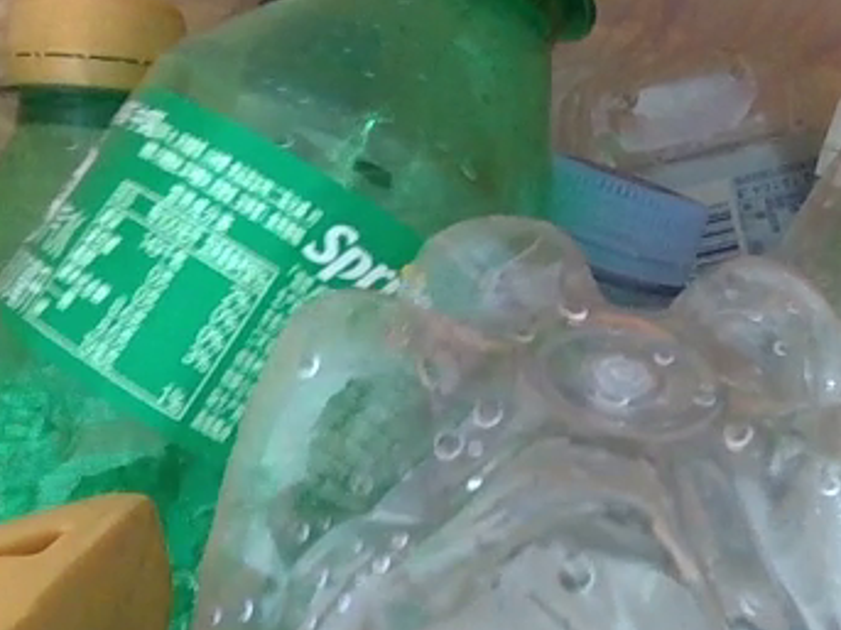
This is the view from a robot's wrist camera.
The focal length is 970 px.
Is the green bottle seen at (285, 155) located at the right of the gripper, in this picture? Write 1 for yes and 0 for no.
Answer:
0
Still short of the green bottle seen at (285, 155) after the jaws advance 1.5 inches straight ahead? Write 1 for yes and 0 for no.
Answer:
0
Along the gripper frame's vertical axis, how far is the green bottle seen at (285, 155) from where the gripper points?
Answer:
up: 1.2 inches
